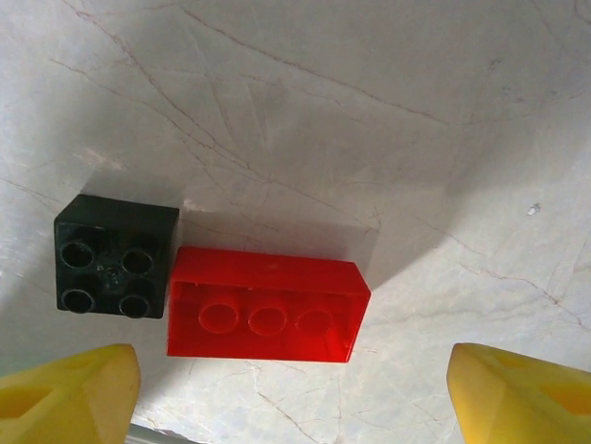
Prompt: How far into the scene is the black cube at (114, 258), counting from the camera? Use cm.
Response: 11.1 cm

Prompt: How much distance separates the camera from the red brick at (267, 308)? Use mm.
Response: 123 mm

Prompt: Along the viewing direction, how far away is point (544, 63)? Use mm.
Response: 123 mm

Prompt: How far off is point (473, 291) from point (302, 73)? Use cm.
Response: 11.6 cm

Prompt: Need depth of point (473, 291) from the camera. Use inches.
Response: 6.3 in

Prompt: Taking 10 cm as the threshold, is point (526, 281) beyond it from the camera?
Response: yes

